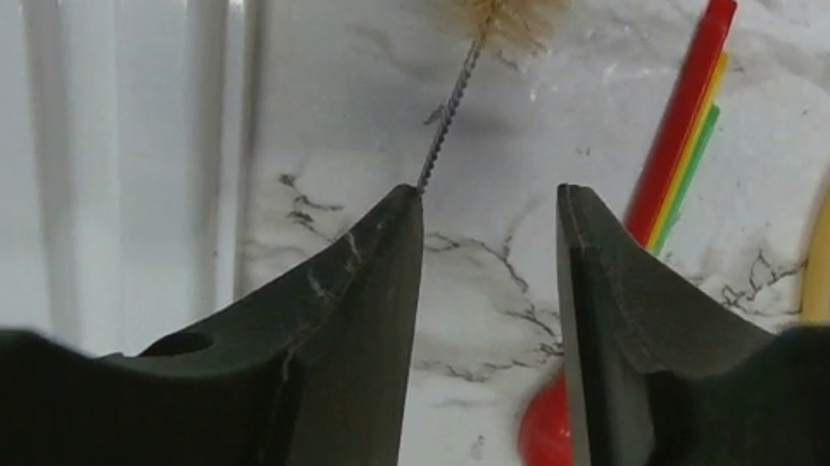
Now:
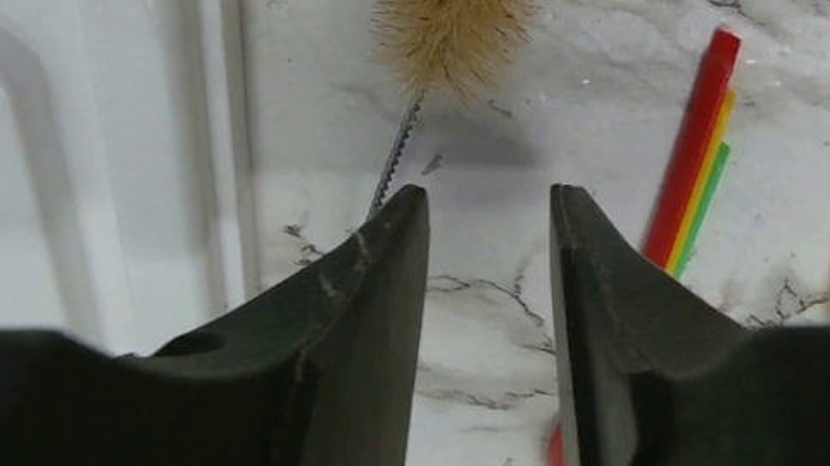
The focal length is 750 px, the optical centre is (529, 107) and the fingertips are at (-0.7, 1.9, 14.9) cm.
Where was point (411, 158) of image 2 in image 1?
[416, 106]
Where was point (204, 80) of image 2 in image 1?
[224, 6]
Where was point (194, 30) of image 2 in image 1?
out of view
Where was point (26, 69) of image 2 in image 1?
out of view
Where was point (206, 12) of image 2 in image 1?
out of view
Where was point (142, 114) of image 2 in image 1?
[159, 37]
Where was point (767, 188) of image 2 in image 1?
[749, 155]
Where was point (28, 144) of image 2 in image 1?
[37, 66]
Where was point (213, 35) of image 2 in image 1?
out of view
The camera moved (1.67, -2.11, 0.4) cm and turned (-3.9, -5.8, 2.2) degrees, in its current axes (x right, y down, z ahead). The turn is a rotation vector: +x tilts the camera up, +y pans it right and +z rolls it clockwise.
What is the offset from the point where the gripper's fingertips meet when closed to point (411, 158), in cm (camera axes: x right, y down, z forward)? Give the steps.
In image 1: (416, 106)
Lens distortion: small
Corrected for the turn = (416, 106) rotated by (3.9, 5.8, -2.2) degrees = (492, 58)
Disparity in y = 58 - 158 = -100 px
Pixels from centre = 58 - 107 = -49 px
Depth = (focal length * move down - pixels from centre * move ahead) / disparity = (750 * (-2.11) - (-49) * 0.4) / (-100) = (-1582.5 - (-19.6)) / (-100) = -1562.9 / (-100) = 15.6 cm
Right of the camera = (x - centre x) * depth / focal length = (411 - 529) * 15.6 / 750 = -2.5 cm
Down from the camera = (y - centre y) * depth / focal length = (158 - 107) * 15.6 / 750 = 1.1 cm
From the fingertips = (right, down, depth) - fingertips = (-2.5, 1.1, 15.6) - (-0.7, 1.9, 14.9) = (-1.8, -0.8, 0.7) cm
If I closed now, would that point be between the fingertips? maybe
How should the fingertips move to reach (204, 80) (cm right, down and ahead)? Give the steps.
In image 1: (224, 6)
Lens distortion: small
Corrected for the turn = (224, 6) rotated by (3.9, 5.8, -2.2) degrees = (302, -32)
Disparity in y = -32 - 80 = -112 px
Pixels from centre = -32 - 107 = -139 px
Depth = (focal length * move down - pixels from centre * move ahead) / disparity = (750 * (-2.11) - (-139) * 0.4) / (-112) = (-1582.5 - (-55.6)) / (-112) = -1526.9 / (-112) = 13.6 cm
Right of the camera = (x - centre x) * depth / focal length = (204 - 529) * 13.6 / 750 = -5.9 cm
Down from the camera = (y - centre y) * depth / focal length = (80 - 107) * 13.6 / 750 = -0.5 cm
From the fingertips = (right, down, depth) - fingertips = (-5.9, -0.5, 13.6) - (-0.7, 1.9, 14.9) = (-5.2, -2.4, -1.3) cm
If I closed now, would that point be between the fingertips? no
